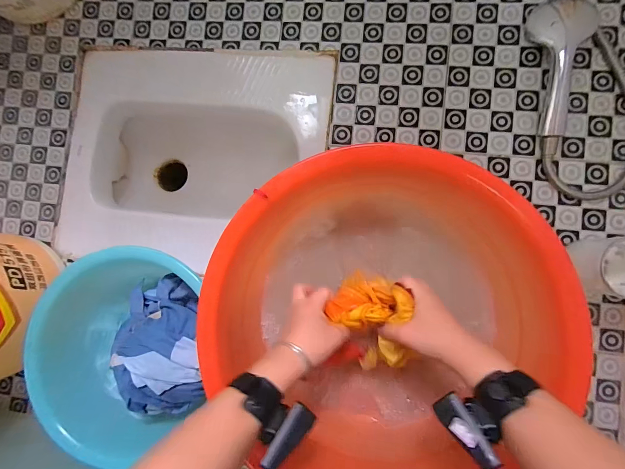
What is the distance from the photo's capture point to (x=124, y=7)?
60.9 centimetres

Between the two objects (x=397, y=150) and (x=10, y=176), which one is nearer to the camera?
(x=397, y=150)

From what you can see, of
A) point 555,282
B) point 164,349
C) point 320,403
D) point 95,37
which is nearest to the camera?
point 555,282

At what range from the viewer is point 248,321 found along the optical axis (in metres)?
0.460

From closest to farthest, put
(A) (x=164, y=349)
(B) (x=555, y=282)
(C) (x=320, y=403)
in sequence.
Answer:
(B) (x=555, y=282) → (A) (x=164, y=349) → (C) (x=320, y=403)

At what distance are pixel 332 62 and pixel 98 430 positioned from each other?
0.731 meters

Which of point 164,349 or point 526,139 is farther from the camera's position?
point 526,139

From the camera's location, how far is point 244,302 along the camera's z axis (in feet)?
1.495

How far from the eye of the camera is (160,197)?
72.0 centimetres

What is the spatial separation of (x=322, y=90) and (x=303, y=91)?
3.2 centimetres

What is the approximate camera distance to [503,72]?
509mm

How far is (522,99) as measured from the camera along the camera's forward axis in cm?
50.4

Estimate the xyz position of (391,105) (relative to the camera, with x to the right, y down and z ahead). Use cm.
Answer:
(13.5, -21.9, 52.8)

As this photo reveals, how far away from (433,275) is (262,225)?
289mm

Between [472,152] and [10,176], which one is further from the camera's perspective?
[10,176]

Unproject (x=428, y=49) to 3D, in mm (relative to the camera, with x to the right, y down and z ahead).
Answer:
(196, -312, 527)

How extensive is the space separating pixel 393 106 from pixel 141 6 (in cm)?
52.9

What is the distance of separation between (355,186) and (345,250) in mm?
110

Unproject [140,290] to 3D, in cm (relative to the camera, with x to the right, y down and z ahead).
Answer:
(-27.0, 8.8, 48.7)

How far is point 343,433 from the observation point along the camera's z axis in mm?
464

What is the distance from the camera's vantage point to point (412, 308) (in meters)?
0.385

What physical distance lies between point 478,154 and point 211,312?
47.7cm

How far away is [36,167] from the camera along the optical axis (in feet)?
2.017
